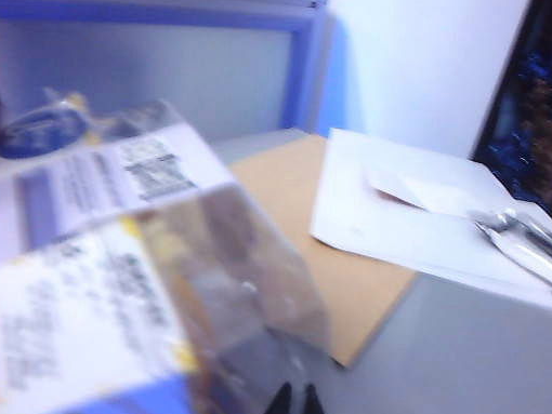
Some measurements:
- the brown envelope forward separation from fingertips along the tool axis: 0.117 m
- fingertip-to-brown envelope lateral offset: 0.016 m to the right
